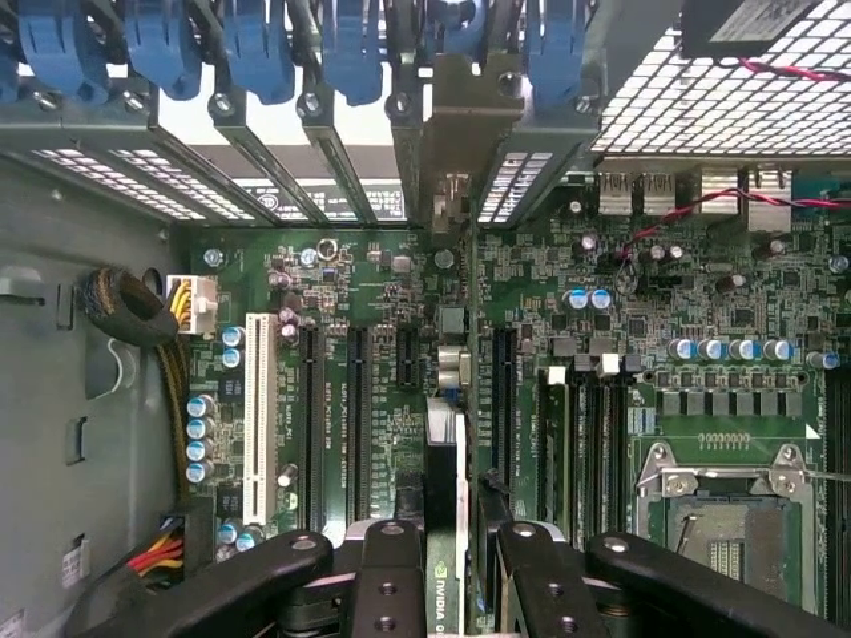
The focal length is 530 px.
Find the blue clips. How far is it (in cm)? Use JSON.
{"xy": [353, 53], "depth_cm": 10.7}
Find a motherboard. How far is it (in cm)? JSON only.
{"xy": [638, 371], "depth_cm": 20.4}
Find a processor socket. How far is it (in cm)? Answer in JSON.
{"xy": [725, 512], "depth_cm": 22.1}
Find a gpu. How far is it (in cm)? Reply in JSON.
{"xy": [448, 439], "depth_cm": 13.3}
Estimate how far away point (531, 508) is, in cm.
22.1
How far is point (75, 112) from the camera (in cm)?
11.8
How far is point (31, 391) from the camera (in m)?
0.15
